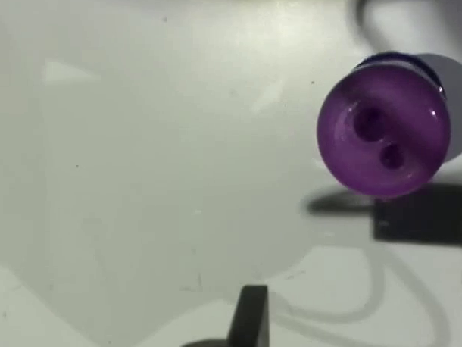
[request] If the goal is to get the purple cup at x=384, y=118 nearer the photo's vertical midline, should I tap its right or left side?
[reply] Right.
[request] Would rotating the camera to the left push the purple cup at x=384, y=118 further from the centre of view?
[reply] Yes.
